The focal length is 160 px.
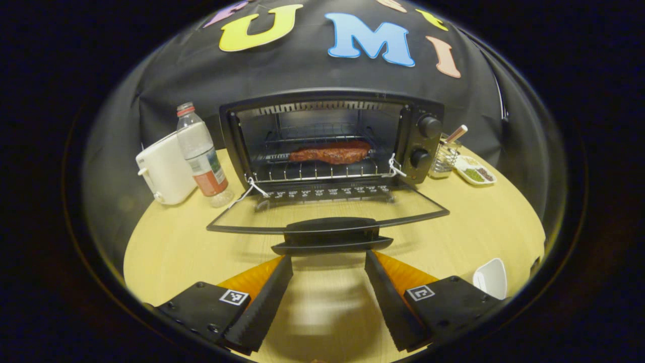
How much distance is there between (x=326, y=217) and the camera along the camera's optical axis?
25.0 cm

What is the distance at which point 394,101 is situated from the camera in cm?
18.5

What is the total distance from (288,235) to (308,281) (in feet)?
0.291

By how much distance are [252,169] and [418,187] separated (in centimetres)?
33.4

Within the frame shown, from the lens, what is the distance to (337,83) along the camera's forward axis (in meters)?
0.457

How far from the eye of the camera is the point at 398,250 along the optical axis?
0.622 ft

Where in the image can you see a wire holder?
[446,156]

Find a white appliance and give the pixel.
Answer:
(164, 171)

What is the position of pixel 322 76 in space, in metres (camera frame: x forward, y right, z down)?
(0.435, -0.001, -0.424)

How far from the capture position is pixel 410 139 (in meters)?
0.225

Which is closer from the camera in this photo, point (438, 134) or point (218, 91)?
point (438, 134)

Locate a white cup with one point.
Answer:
[491, 277]

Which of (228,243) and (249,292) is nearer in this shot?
(249,292)

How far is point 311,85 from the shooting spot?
0.454 metres

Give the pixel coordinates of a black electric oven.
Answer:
[332,136]

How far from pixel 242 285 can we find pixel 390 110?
297 mm

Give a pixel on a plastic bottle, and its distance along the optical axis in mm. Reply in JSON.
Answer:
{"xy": [201, 156], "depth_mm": 219}

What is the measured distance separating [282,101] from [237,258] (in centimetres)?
25.7

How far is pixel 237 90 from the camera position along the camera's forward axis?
16.39 inches

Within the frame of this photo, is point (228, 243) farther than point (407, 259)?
Yes

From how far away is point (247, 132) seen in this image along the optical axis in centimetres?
24.0

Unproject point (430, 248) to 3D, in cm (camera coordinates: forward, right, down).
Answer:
(18.0, 15.7, 10.6)
